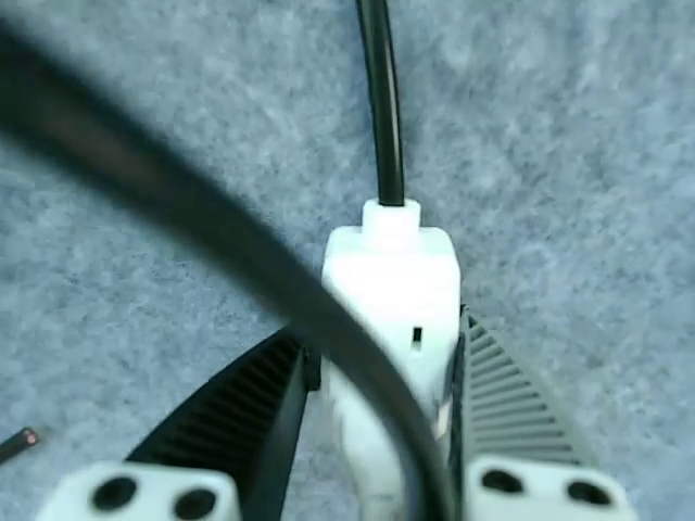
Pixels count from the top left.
Input: What's the range from the camera to the boxy white plastic socket @ [391, 294]?
1) 99 mm
2) 203 mm
Output: 1)
Input: How far from the camera would you say pixel [315, 481] is?
1) 38 mm
2) 77 mm
3) 19 mm
4) 154 mm
Output: 4)
Input: Depth to pixel [447, 216], please.
1) 20 mm
2) 110 mm
3) 63 mm
4) 36 mm
Output: 2)
Input: Please tell me the depth of pixel [686, 401] as seen from the camera.
1) 65 mm
2) 137 mm
3) 95 mm
Output: 2)
